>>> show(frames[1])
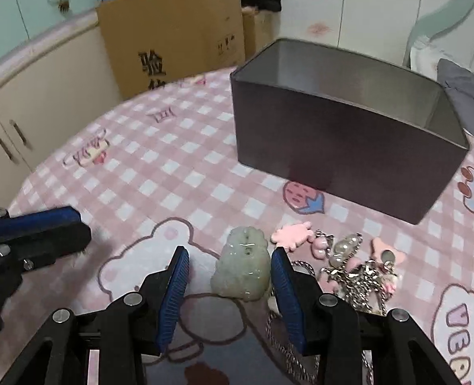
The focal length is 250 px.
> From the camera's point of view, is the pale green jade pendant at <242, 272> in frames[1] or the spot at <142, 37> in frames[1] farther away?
The spot at <142, 37> in frames[1]
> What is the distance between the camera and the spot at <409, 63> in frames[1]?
35.0 in
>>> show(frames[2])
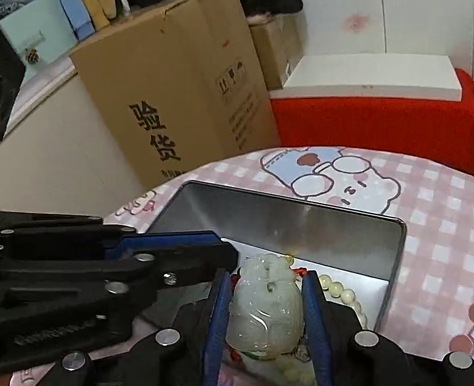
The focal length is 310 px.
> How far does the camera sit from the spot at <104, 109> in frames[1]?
34.3 in
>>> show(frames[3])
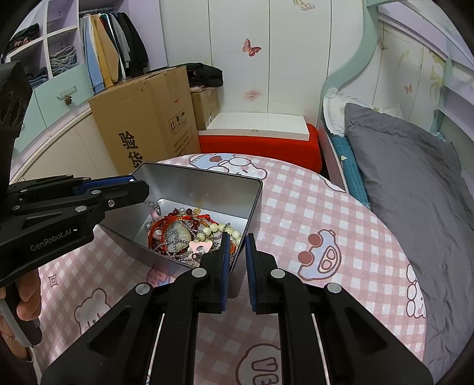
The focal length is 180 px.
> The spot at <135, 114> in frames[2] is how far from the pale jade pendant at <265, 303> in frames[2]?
34.7 in
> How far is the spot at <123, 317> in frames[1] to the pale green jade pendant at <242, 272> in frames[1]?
2.6 in
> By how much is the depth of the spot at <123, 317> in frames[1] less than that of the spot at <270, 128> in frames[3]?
38.7 in
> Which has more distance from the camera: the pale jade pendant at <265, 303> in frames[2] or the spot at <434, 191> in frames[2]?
The spot at <434, 191> in frames[2]
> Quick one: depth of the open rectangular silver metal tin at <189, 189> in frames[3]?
8.1 in
